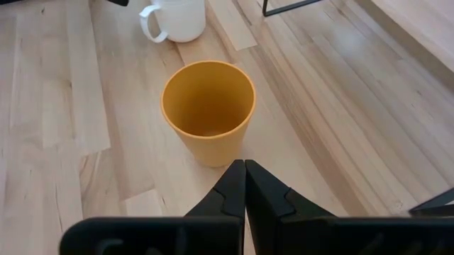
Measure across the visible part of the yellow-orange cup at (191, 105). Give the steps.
Actual size ≈ 8.1 cm
Edge pixels: (161, 96), (248, 124)
Size in pixels = √((248 - 161)² + (124 - 96)²) = 91 px
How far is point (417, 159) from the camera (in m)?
0.309
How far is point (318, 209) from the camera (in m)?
0.063
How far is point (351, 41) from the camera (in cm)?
41.3
